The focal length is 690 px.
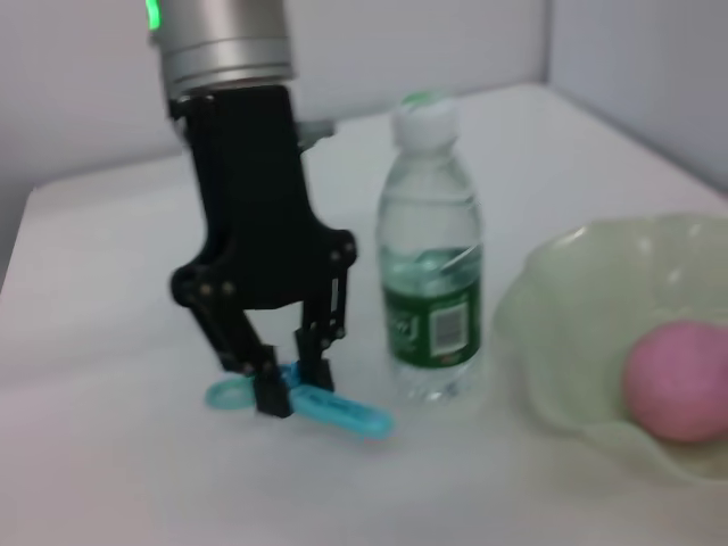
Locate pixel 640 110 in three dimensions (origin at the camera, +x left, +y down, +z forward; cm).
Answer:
(-26.5, -16.1, 68.3)

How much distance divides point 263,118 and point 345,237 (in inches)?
2.87

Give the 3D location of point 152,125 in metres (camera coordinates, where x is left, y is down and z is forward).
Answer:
(0.238, -0.163, 0.755)

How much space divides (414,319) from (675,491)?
0.521 feet

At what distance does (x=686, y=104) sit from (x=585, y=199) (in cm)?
12.7

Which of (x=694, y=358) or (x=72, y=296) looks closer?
(x=694, y=358)

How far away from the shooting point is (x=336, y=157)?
0.73 meters

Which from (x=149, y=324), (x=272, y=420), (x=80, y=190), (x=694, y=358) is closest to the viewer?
(x=694, y=358)

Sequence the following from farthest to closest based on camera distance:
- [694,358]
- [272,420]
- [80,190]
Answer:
1. [80,190]
2. [272,420]
3. [694,358]

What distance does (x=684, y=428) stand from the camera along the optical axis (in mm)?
352

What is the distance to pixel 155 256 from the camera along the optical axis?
1.960ft

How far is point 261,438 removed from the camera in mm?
411

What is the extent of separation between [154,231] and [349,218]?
18.1cm

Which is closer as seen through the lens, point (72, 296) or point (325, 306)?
point (325, 306)

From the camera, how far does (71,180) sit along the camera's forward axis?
0.75 metres

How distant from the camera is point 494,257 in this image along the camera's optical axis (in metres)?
0.55

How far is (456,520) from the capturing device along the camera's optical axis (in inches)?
13.83

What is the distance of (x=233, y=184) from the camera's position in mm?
298

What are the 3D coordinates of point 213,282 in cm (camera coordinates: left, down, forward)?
(7.0, 0.3, 30.4)

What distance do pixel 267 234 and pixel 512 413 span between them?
190 millimetres

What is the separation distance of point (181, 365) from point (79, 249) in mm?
216

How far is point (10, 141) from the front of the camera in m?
0.71

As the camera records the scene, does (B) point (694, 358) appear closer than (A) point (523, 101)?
Yes
